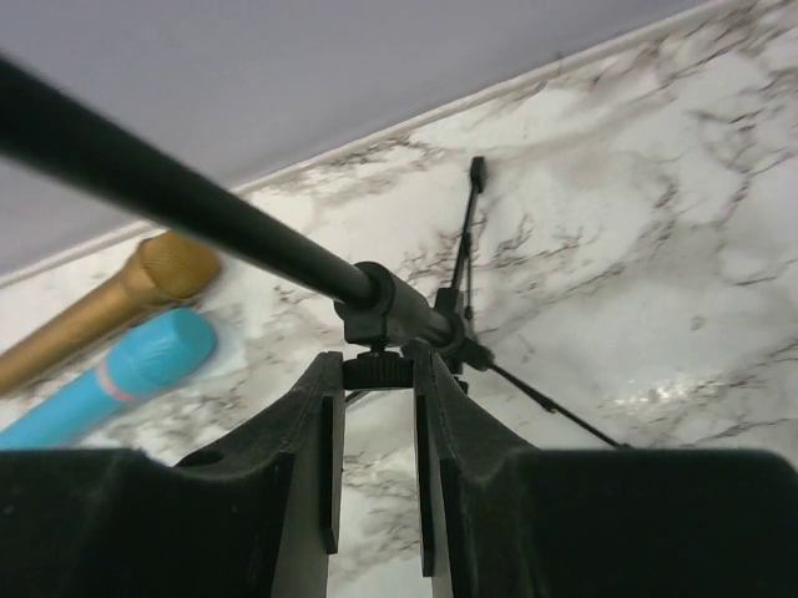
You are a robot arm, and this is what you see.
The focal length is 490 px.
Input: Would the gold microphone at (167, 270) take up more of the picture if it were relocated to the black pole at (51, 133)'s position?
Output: yes
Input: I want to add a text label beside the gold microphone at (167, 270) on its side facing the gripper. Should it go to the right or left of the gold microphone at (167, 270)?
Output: right
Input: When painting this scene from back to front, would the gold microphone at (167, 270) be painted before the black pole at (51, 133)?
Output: yes
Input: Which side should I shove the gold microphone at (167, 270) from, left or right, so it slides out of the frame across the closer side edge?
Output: right
